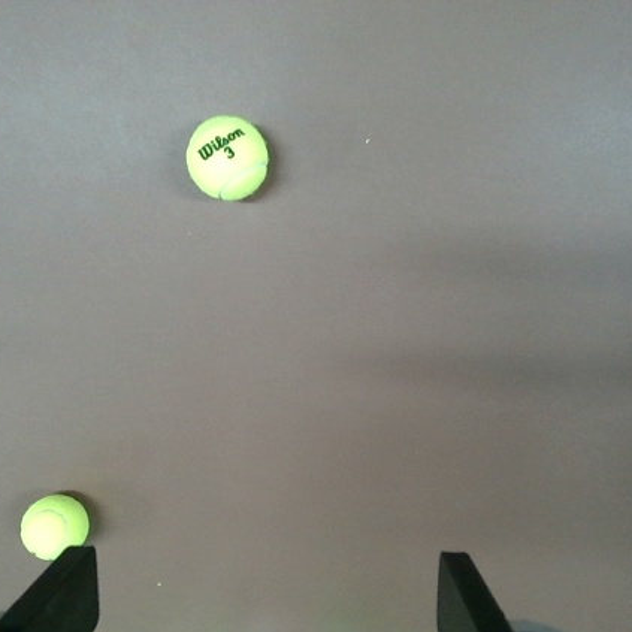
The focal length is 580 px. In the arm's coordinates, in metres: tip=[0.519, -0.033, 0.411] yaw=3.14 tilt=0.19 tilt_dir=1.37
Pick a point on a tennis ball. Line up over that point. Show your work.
Tennis ball: at (229, 157)
Going straight down, the gripper lands at: (309, 314)
Offset right in the picture ≈ -0.060 m
Offset up in the picture ≈ 0.141 m
Picture right, in the arm's axes = (cos(yaw), sin(yaw)) = (cos(3.14), sin(3.14)) = (-1.000, 0.002)
Picture up, in the arm's axes = (-sin(yaw), cos(yaw)) = (-0.002, -1.000)
Move = offset right * picture right + offset up * picture up = -0.060 * (-1.000, 0.002) + 0.141 * (-0.002, -1.000) = (0.060, -0.141) m
New position = tip + move = (0.519, -0.033) + (0.060, -0.141) = (0.579, -0.174) m
Distance to move = sqrt(0.060^2 + (-0.141)^2) = 0.153 m
Already lined up (within 0.02 m)? 0.153 >= 0.02, so no
